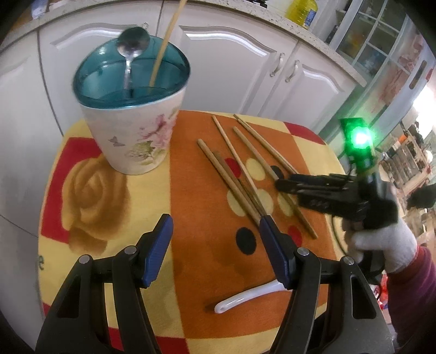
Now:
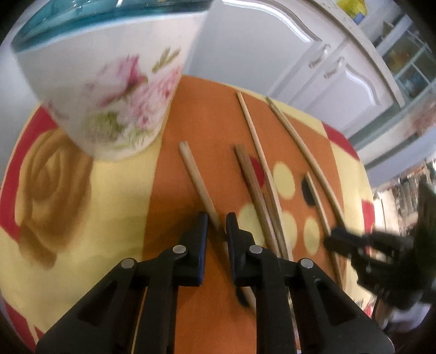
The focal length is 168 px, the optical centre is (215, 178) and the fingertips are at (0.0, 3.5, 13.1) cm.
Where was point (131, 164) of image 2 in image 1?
[154, 174]
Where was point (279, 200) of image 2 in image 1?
[254, 182]
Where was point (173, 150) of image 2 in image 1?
[178, 161]
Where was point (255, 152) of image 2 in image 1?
[231, 154]
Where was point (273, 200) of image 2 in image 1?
[249, 183]
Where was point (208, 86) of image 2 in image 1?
[193, 114]
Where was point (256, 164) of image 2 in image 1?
[233, 162]
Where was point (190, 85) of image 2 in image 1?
[183, 116]
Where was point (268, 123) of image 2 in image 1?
[237, 133]
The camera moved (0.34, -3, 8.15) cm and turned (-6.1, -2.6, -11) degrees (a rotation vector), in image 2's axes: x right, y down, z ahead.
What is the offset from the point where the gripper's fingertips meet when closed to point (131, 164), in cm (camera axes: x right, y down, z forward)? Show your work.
In image 1: (154, 174)
Lens distortion: too large to triangulate
Depth by eye: about 12.6 cm
Right of the camera: about -6.9 cm
Down from the camera: about -1.1 cm
Offset = (right, down, depth) - fingertips = (-6.9, -1.1, 12.6) - (0.0, 3.5, 13.1) = (-6.9, -4.6, -0.5) cm
Between the fingers? no
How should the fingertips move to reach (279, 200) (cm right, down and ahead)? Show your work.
In image 1: (254, 182)
Lens distortion: small
With the camera's turn undone = (254, 182) rotated by (6.1, 2.6, 11) degrees = (262, 172)
Shift in y = 172 - 200 = -28 px
Pixels from centre = 172 - 178 = -6 px
Depth = (focal length * move down - pixels from centre * move ahead) / shift = (168 * (-3) - (-6) * 8.15) / (-28) = (-504 - (-48.9)) / (-28) = -455.1 / (-28) = 16.3 cm
Right of the camera: about 6.5 cm
Down from the camera: about 2.3 cm
Offset = (right, down, depth) - fingertips = (6.5, 2.3, 16.3) - (0.0, 3.5, 13.1) = (6.5, -1.2, 3.2) cm
Between the fingers? no
